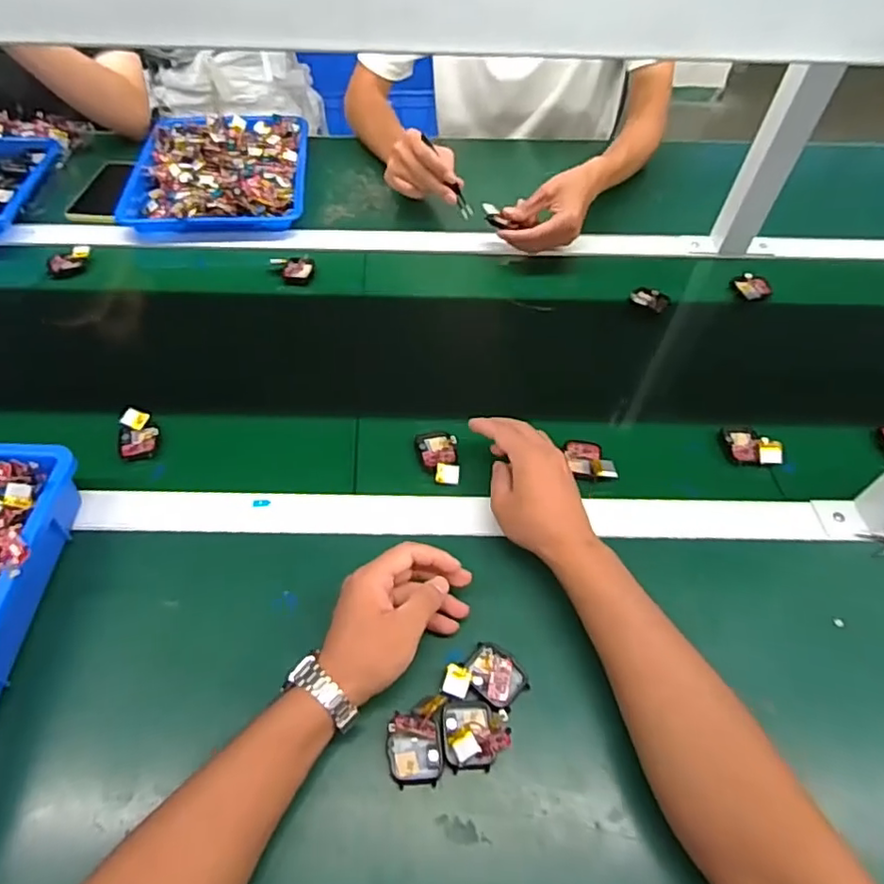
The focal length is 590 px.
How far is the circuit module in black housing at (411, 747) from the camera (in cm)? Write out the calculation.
Endpoints: (434, 694), (432, 785)
Real size ≈ 6.5 cm
Size in the image = sqrt((434 - 432)^2 + (785 - 694)^2) = 91 px
Distance = focal length * real size / size in the image = 590 * 6.5 / 91 = 42.1 cm
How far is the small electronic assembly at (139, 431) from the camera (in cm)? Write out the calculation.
Endpoints: (131, 407), (131, 461)
Real size ≈ 5.4 cm
Size in the image = 461 - 407 = 54 px
Distance = focal length * real size / size in the image = 590 * 5.4 / 54 = 59.0 cm
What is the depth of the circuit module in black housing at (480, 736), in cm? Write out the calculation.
Endpoints: (441, 737), (511, 737)
Real size ≈ 5.0 cm
Size in the image = 511 - 441 = 70 px
Distance = focal length * real size / size in the image = 590 * 5.0 / 70 = 42.1 cm
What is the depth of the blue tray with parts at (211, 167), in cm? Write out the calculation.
Endpoints: (128, 180), (305, 180)
Real size ≈ 26.9 cm
Size in the image = 305 - 128 = 177 px
Distance = focal length * real size / size in the image = 590 * 26.9 / 177 = 89.7 cm
